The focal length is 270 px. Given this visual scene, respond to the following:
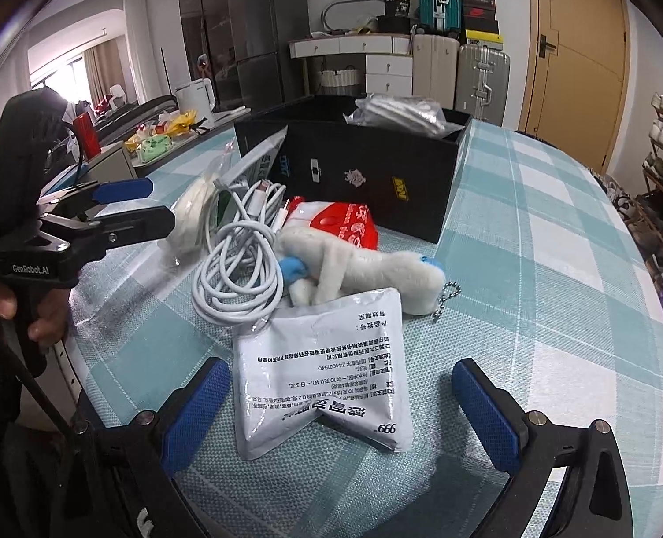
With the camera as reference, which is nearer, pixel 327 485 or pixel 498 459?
pixel 498 459

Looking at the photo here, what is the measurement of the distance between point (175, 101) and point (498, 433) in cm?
221.7

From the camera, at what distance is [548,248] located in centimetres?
16.5

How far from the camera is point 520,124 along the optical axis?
155.1cm

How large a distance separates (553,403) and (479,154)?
317 mm

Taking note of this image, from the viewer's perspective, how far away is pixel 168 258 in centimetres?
18.3

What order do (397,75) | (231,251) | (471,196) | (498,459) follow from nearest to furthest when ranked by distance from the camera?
1. (498,459)
2. (231,251)
3. (471,196)
4. (397,75)

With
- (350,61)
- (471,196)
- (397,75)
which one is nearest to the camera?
(471,196)

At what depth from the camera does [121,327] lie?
0.14 metres

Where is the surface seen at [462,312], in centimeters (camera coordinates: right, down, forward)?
(7.0, 2.3, 13.3)

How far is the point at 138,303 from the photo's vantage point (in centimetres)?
15.3

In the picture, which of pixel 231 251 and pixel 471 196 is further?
pixel 471 196

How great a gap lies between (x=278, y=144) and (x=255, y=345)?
0.437ft

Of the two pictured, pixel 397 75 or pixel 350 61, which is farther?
pixel 350 61

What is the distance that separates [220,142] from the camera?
0.39m

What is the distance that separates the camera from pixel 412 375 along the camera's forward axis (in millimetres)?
111

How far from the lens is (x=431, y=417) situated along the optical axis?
96 mm

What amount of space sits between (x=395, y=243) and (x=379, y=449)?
12.6cm

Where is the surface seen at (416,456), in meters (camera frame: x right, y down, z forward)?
(0.034, 0.075, 0.085)

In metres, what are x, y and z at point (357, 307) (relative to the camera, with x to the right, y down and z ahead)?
(0.011, 0.016, 0.110)

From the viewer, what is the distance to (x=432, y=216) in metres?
0.16

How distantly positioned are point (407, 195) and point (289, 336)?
0.362 ft

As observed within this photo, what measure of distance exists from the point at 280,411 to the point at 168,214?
0.12m
